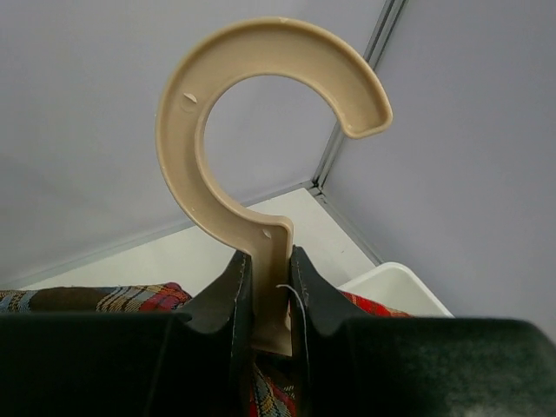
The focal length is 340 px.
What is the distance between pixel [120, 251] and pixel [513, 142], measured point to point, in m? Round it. Looks like 0.76 m.
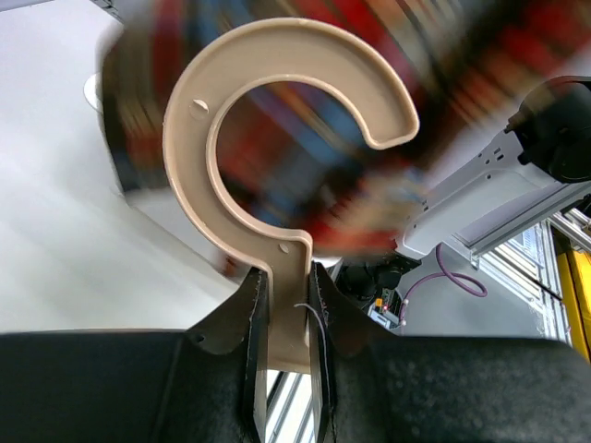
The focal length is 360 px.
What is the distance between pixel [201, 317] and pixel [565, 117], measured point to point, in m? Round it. Looks like 0.46 m.
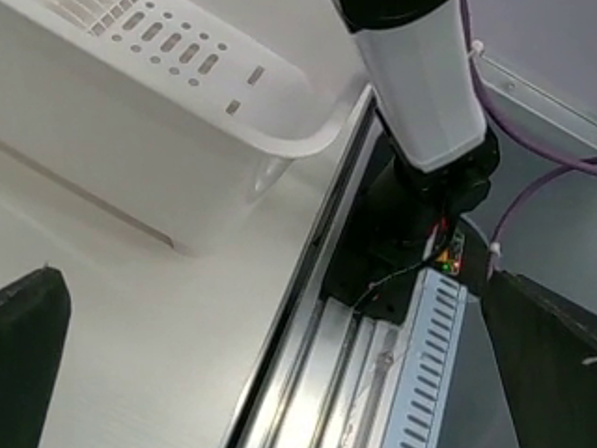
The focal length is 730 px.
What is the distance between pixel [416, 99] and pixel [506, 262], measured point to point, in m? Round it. Looks like 0.29 m.
